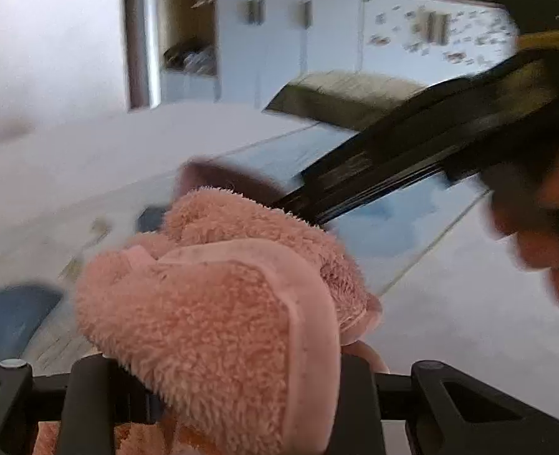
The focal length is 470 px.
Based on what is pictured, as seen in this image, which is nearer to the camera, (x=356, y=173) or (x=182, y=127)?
(x=356, y=173)

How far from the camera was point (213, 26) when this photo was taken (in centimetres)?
288.2

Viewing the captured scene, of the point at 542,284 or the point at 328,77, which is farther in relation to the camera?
the point at 328,77

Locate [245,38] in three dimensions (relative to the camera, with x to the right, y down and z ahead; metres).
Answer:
(-0.179, -1.092, 2.546)

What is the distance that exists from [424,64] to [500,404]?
2124 millimetres

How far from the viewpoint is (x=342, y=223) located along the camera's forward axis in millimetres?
423

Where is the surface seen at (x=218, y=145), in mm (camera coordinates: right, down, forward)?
(-79, -108, 600)

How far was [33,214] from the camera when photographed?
0.413 meters

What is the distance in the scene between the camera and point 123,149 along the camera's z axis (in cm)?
58.3

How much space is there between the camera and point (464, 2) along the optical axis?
174.0cm

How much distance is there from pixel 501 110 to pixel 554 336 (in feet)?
0.742

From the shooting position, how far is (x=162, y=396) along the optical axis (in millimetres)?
72

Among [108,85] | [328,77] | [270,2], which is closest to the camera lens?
[328,77]

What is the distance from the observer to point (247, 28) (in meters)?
2.512

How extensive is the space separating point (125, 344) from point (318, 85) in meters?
0.907

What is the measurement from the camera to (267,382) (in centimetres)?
6.8

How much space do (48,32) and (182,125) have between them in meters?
0.874

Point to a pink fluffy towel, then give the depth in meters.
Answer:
(220, 336), 0.072 meters
